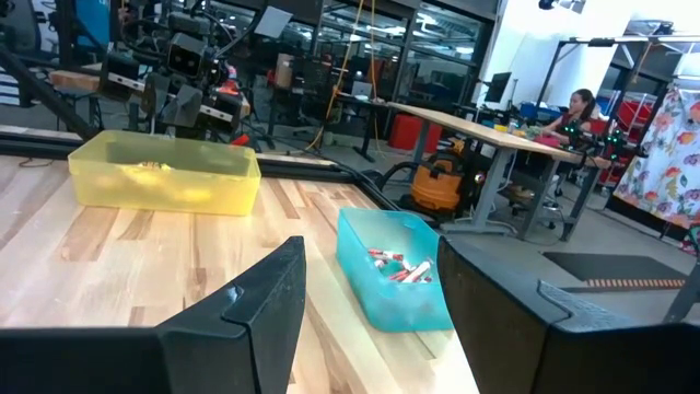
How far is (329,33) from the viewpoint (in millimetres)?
4440

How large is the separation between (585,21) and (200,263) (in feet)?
17.190

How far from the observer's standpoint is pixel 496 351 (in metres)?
0.078

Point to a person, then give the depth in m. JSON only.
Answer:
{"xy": [576, 109], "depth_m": 3.003}

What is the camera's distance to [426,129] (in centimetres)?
381.5

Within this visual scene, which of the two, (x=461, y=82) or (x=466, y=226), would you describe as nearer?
(x=466, y=226)

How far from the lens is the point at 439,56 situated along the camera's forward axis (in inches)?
191.88

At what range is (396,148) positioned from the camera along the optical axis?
5.501m

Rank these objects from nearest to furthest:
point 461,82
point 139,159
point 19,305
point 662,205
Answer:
point 19,305
point 139,159
point 662,205
point 461,82

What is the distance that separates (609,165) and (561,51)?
1646 millimetres

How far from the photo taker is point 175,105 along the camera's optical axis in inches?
18.49

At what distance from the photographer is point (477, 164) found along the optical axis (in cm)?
338.2

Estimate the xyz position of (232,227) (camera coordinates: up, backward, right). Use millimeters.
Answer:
(-47, -519, -168)

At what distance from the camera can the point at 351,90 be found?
468.4 cm

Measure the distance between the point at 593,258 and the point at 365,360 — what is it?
11.623 feet

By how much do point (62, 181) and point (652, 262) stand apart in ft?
14.487

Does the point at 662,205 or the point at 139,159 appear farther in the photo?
the point at 662,205

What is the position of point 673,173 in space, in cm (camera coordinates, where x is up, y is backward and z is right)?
(22.7, -375.8, 347.1)
